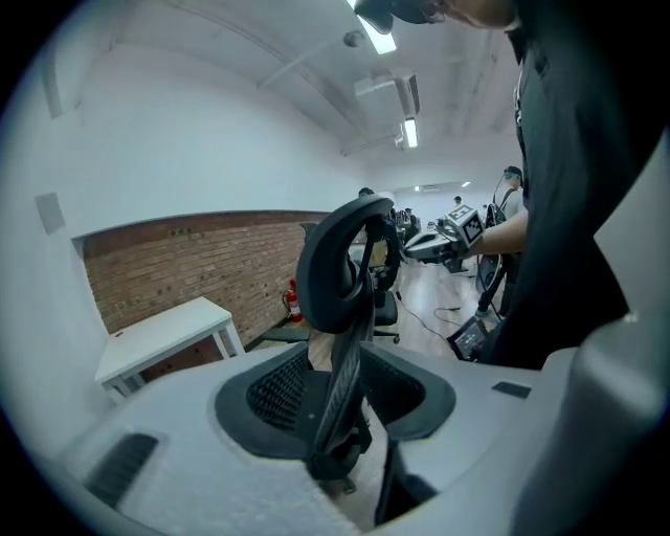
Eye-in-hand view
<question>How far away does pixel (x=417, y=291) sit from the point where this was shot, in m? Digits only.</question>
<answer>2.281</answer>
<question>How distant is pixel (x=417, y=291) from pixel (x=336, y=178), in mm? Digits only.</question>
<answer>2570</answer>
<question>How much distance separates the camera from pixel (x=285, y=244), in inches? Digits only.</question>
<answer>78.5</answer>
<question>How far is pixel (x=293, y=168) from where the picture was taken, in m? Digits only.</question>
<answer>1.899</answer>
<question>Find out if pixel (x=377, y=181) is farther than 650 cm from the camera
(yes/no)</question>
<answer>no</answer>
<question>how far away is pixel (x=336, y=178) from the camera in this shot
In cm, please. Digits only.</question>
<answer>291.9</answer>
